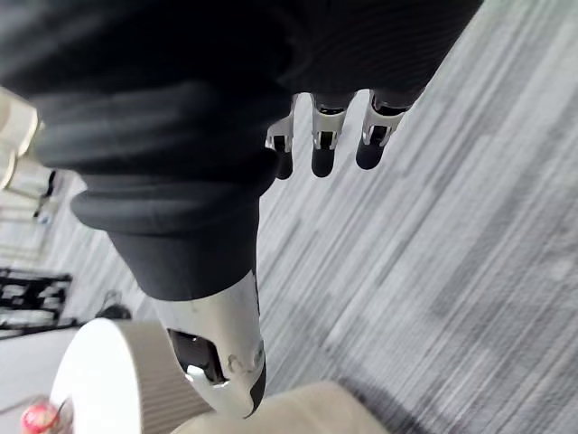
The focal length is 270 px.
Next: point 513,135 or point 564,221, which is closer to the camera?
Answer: Point 564,221.
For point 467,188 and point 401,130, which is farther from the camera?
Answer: Point 401,130.
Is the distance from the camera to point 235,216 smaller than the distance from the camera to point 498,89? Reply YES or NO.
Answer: YES.
